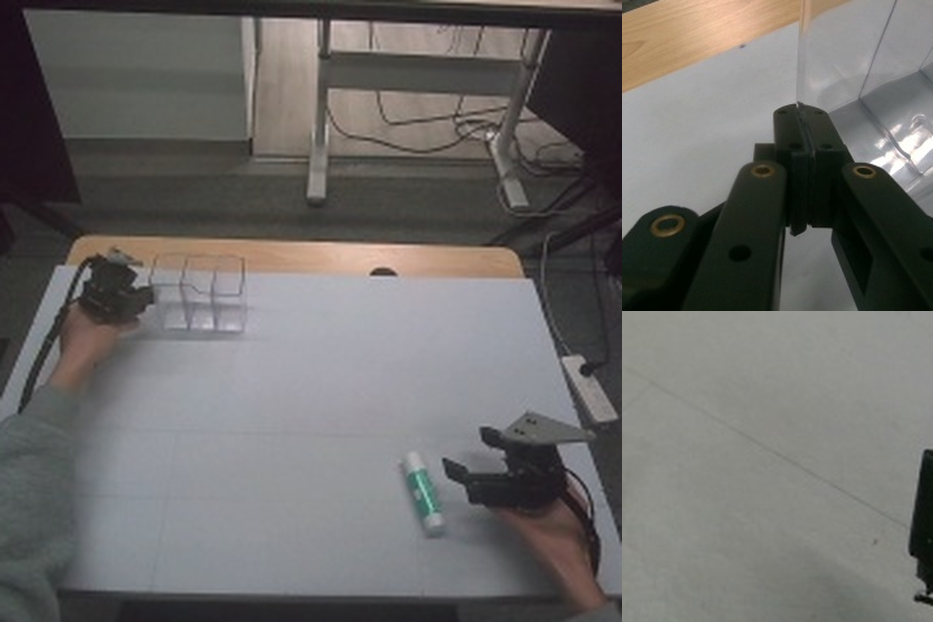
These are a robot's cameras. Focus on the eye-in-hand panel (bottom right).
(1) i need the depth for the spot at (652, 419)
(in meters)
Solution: Somewhere near 0.159 meters.
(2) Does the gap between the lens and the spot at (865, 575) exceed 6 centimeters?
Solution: yep
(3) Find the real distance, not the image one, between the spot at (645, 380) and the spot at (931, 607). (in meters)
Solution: About 0.113 meters, straight-line.
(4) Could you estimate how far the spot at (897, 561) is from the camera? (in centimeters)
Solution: Depth: 13.9 centimeters.
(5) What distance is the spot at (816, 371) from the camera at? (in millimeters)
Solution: It's roughly 176 millimeters from the lens.
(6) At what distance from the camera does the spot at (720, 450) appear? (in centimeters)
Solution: It's roughly 15.4 centimeters from the lens.
